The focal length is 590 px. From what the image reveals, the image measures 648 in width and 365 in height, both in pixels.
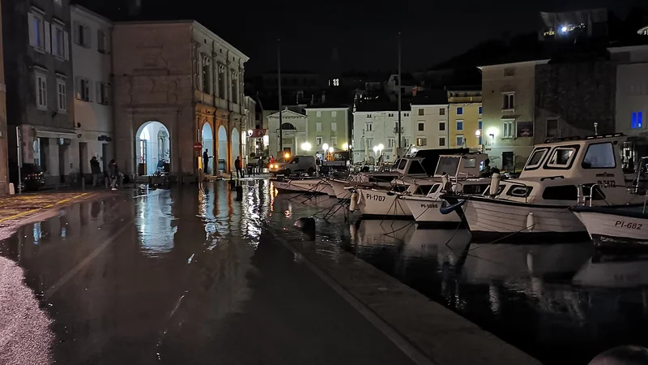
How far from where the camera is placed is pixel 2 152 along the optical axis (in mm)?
28109

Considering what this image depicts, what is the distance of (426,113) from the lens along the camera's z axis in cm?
7931

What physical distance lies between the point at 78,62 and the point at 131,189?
1129cm

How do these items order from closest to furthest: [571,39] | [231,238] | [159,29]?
[231,238], [159,29], [571,39]

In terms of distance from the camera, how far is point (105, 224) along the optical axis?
1833 cm

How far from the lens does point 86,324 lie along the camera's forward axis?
7352 mm

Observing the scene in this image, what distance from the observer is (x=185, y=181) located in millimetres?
43812

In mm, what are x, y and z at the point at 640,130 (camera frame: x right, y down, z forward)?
(26219, -4331, 49250)

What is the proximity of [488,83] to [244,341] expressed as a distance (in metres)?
54.7

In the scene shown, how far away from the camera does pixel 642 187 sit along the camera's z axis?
1877 cm

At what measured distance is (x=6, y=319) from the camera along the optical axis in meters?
7.62

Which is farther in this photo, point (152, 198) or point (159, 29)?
point (159, 29)

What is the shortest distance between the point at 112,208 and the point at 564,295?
18646 millimetres

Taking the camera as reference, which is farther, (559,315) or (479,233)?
(479,233)

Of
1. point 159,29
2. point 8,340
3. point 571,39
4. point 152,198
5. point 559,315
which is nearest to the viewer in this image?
point 8,340

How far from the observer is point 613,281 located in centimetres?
1140

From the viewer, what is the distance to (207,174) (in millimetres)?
51188

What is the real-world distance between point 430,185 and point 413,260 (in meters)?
9.80

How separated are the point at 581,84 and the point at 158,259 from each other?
48468 millimetres

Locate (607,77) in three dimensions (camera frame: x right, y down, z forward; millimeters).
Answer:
(24071, -8893, 50375)

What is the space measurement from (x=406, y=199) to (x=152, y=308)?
13.0 m

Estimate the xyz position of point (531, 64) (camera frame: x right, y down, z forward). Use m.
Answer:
(19.00, -10.78, 54.34)

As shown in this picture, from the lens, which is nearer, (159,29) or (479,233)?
(479,233)
